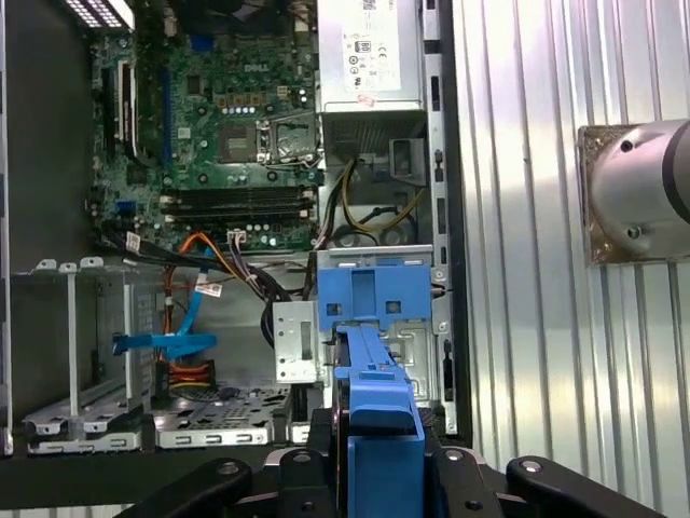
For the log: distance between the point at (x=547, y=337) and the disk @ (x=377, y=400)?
42.8 cm
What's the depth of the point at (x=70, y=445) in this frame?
30.4 cm
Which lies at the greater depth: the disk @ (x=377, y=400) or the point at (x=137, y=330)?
the point at (x=137, y=330)
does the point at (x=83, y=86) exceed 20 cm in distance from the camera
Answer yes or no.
yes
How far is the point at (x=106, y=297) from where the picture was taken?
46.8 cm
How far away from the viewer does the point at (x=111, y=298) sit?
46.8 cm
